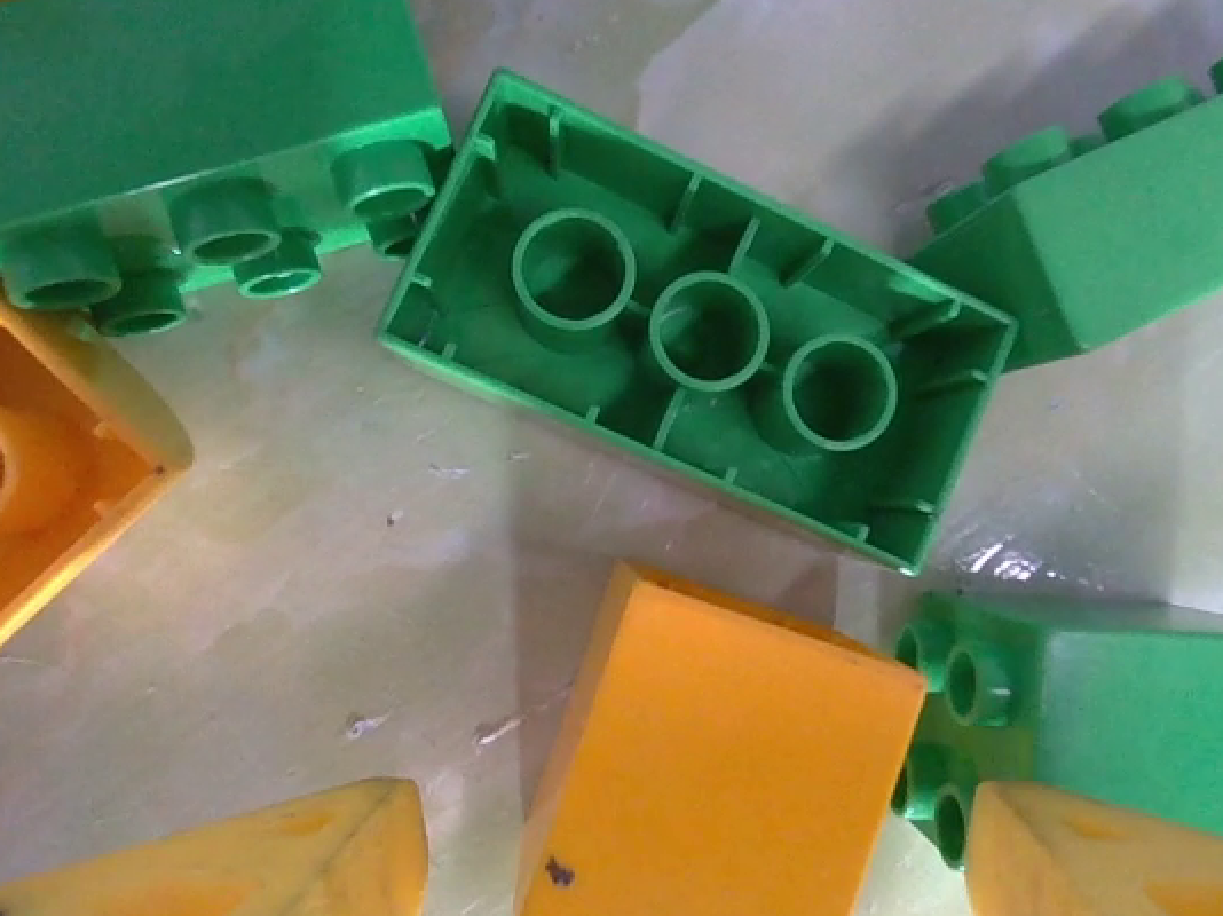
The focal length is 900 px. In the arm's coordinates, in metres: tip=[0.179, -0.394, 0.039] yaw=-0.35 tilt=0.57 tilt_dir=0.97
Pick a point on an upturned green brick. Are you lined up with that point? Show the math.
Upturned green brick: at (697, 351)
Going straight down, the gripper lands at: (695, 768)
Gap right in the image ≈ 0.001 m
Gap up in the image ≈ 0.047 m
Image right, in the arm's axes = (cos(yaw), sin(yaw)) = (cos(-0.35), sin(-0.35)) = (0.939, -0.343)
Image up, in the arm's axes = (-sin(yaw), cos(yaw)) = (0.343, 0.939)
Move = gap right × image right + gap up × image up = 0.001 × (0.939, -0.343) + 0.047 × (0.343, 0.939) = (0.017, 0.044) m
Goal = tip + move = (0.179, -0.394) + (0.017, 0.044) = (0.196, -0.350) m
Length of the move = √(0.017² + 0.044²) = 0.047 m
Lined up (within 0.02 m)? 0.047 ≥ 0.02, so no
